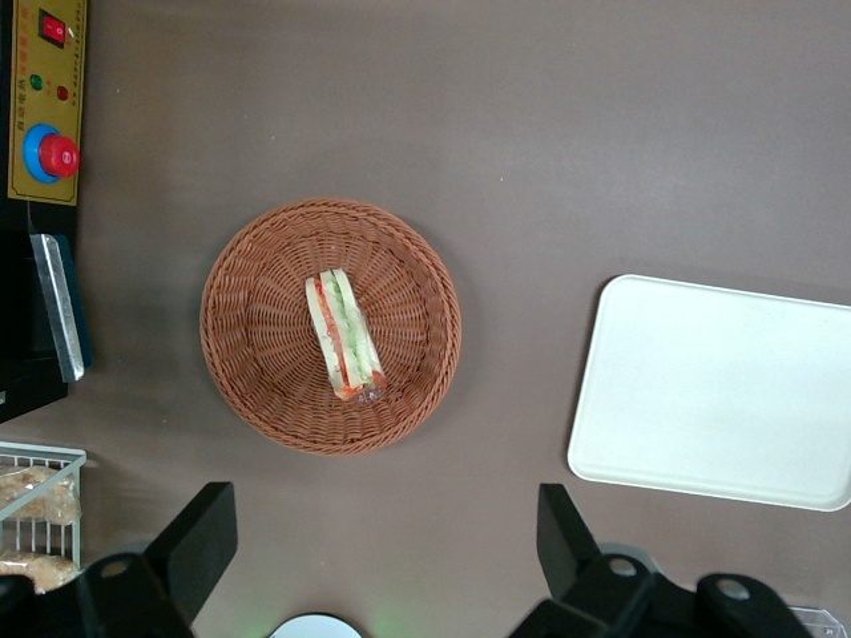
the sandwich L/R ... Left.
measured depth of the sandwich ... 53.1 cm.
